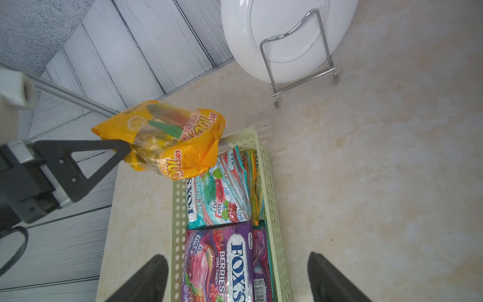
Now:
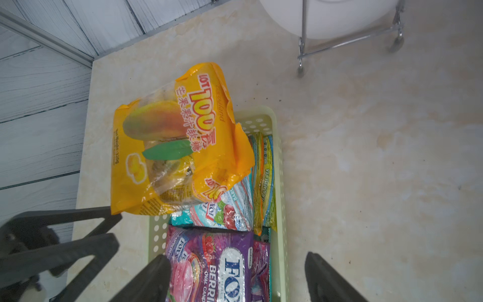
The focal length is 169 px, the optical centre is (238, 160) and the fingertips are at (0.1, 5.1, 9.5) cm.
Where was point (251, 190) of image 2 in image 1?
[247, 189]
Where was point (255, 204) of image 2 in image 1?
[252, 201]
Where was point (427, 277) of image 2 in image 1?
[390, 240]
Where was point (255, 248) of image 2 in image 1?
[254, 235]
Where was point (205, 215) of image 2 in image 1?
[215, 214]
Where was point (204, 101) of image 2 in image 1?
[206, 123]
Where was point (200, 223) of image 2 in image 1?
[211, 223]
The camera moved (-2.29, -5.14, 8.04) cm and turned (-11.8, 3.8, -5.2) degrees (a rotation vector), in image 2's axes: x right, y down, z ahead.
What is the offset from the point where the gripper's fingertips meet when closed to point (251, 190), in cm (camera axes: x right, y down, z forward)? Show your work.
Same point in image 1: (247, 189)
Lens distortion: small
Corrected for the turn = (247, 189) rotated by (11.8, -3.8, 5.2) degrees = (235, 154)
Shift in y = 154 − 190 = -36 px
Pixels from centre = 154 − 160 = -6 px
Depth = (focal length × move down − pixels from centre × move ahead) ÷ shift = (169 × (-5.14) − (-6) × 8.04) ÷ (-36) = (-868.66 − (-48.24)) ÷ (-36) = -820.42 ÷ (-36) = 22.8 cm
Right of the camera ≈ 1.8 cm
Down from the camera ≈ 3.7 cm
From the fingertips = (right, down, depth) − fingertips = (1.8, 3.7, 22.8) − (0.1, 5.1, 9.5) = (1.7, -1.4, 13.3) cm
Between the fingers? no
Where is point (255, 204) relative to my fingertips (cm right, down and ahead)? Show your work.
Same point in image 1: (252, 201)
Lens distortion: small
Corrected for the turn = (252, 201) rotated by (11.8, -3.8, 5.2) degrees = (238, 166)
Shift in y = 166 − 204 = -38 px
Pixels from centre = 166 − 160 = 6 px
Depth = (focal length × move down − pixels from centre × move ahead) ÷ shift = (169 × (-5.14) − 6 × 8.04) ÷ (-38) = (-868.66 − 48.24) ÷ (-38) = -916.9 ÷ (-38) = 24.1 cm
Right of the camera ≈ 2.4 cm
Down from the camera ≈ 5.8 cm
From the fingertips = (right, down, depth) − fingertips = (2.4, 5.8, 24.1) − (0.1, 5.1, 9.5) = (2.3, 0.7, 14.6) cm
Between the fingers? no
